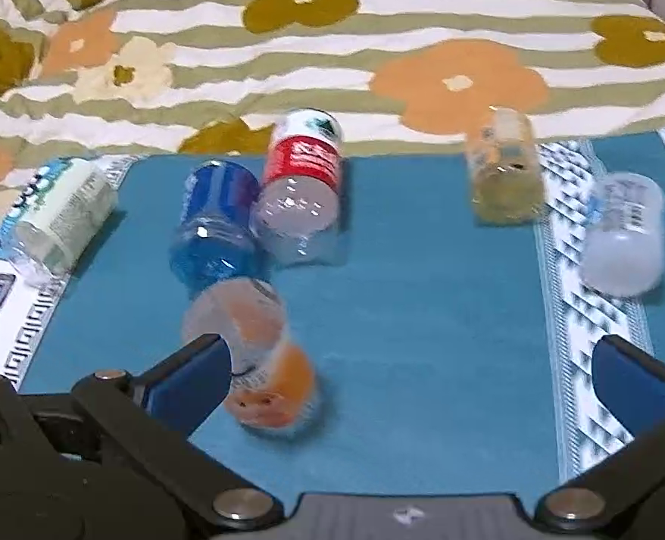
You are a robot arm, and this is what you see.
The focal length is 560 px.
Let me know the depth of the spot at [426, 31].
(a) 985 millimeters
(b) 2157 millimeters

a

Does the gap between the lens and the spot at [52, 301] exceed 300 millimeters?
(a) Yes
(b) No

a

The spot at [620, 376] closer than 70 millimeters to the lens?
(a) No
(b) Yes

a

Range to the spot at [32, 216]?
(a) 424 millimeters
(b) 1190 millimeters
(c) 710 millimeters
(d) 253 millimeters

a

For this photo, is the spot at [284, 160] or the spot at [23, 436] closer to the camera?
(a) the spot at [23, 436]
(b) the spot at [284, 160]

a

